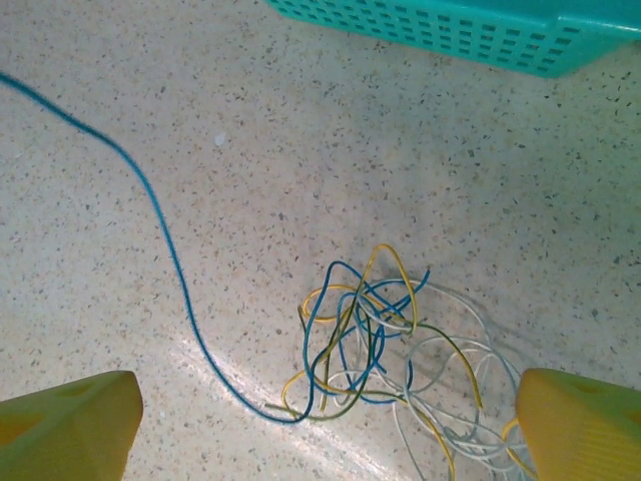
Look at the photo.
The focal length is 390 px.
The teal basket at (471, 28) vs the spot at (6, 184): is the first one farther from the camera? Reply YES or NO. NO
